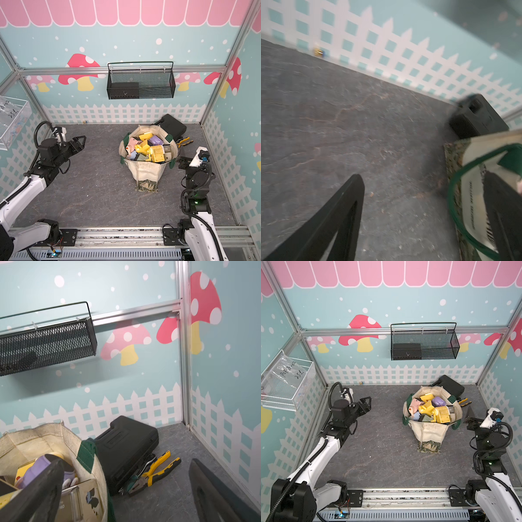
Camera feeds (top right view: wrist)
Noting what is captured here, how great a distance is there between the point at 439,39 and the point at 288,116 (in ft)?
1.450

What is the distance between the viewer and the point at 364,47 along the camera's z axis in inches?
16.47

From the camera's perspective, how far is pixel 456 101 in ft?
2.115

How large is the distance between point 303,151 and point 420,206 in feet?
0.947

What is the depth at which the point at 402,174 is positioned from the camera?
1.222 ft

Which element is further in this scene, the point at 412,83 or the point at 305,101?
the point at 412,83

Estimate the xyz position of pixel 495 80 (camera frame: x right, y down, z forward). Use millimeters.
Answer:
(395, -179, 580)

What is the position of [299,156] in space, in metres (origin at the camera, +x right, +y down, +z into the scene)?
(-0.180, 0.048, 0.279)

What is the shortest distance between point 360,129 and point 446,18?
35.1 cm

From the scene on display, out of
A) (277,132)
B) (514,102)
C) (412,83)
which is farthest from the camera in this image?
(514,102)

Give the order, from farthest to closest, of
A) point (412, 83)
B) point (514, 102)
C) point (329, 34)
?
point (514, 102), point (412, 83), point (329, 34)

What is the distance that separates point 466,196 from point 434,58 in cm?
38.1

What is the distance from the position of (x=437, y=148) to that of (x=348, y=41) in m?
0.401

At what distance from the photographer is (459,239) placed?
36.9 centimetres

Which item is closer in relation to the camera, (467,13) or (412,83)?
(467,13)

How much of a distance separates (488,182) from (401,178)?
0.291 metres

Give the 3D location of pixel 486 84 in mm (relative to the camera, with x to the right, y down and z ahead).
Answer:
(366, -170, 589)

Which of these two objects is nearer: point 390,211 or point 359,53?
point 390,211

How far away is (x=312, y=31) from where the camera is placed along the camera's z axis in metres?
0.369

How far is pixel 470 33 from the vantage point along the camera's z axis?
1.391ft

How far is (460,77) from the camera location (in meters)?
0.549

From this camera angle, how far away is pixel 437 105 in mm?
595

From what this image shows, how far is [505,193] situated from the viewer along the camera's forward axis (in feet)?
0.247
